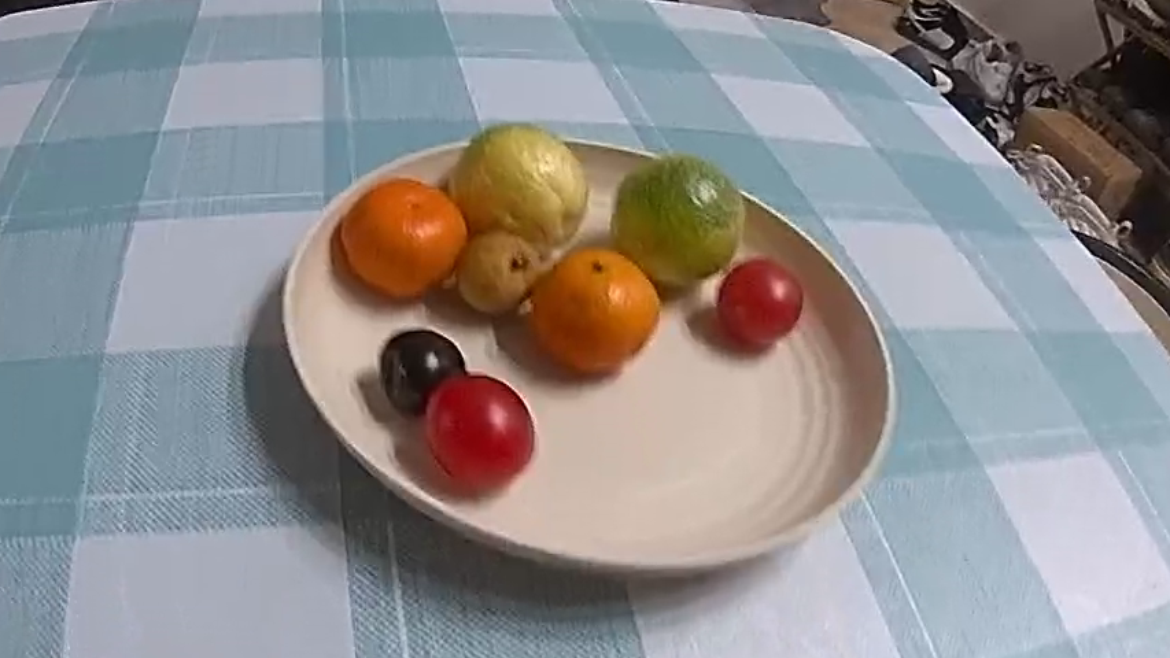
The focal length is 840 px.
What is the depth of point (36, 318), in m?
0.293
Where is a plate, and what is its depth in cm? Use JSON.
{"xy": [687, 459], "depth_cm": 27.7}
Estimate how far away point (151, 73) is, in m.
0.432
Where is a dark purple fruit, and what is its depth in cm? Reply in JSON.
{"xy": [421, 361], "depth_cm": 26.2}
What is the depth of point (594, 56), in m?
0.495
